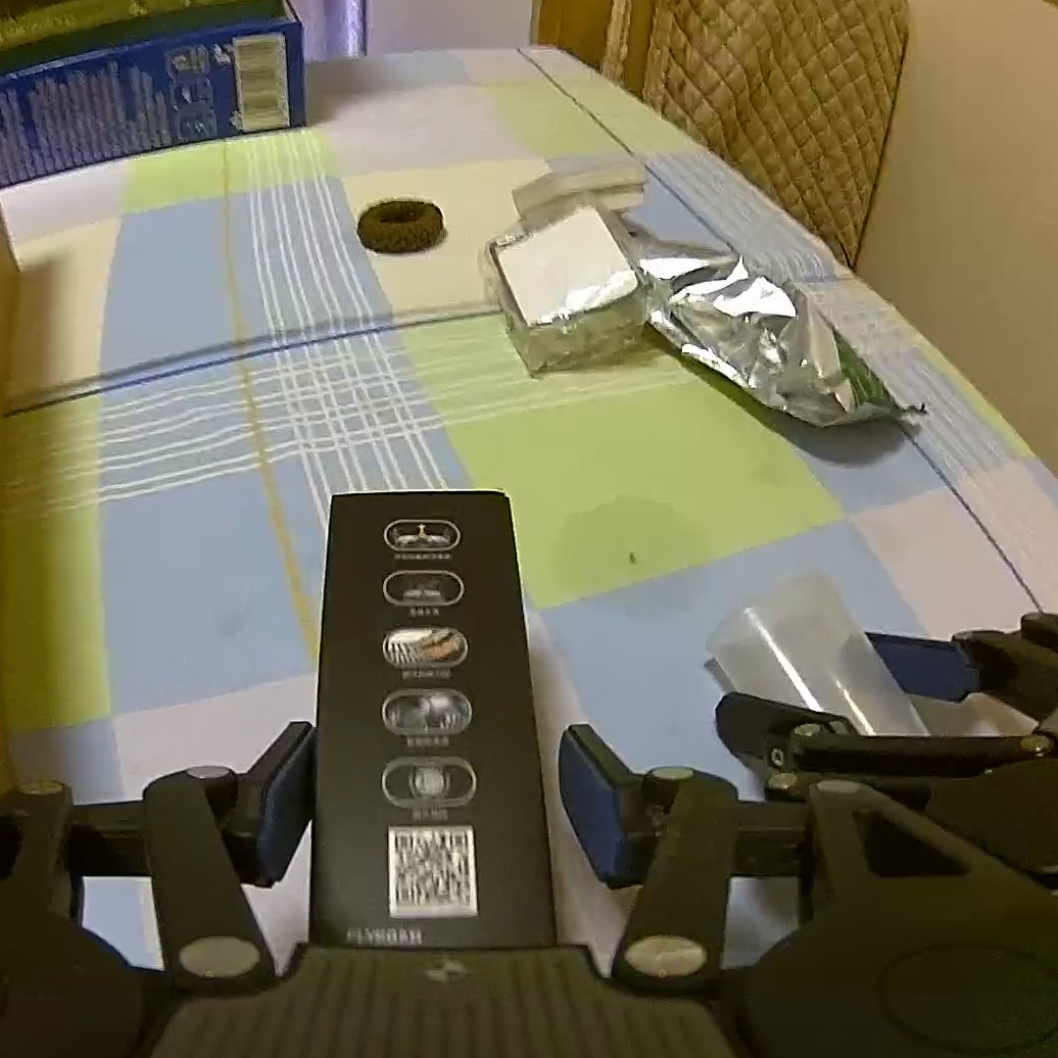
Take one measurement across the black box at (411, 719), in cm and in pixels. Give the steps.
Real size ~ 4.1 cm
Opposite edges: (318, 719), (534, 719)
Size in the image = 534 - 318 = 216 px
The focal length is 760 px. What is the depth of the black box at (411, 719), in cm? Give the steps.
Distance from the camera = focal length * real size / size in the image = 760 * 4.1 / 216 = 14.4 cm
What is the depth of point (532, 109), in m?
0.550
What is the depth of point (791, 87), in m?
0.706
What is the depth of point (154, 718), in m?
0.229
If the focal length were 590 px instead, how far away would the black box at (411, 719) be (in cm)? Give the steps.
Distance from the camera = focal length * real size / size in the image = 590 * 4.1 / 216 = 11.2 cm
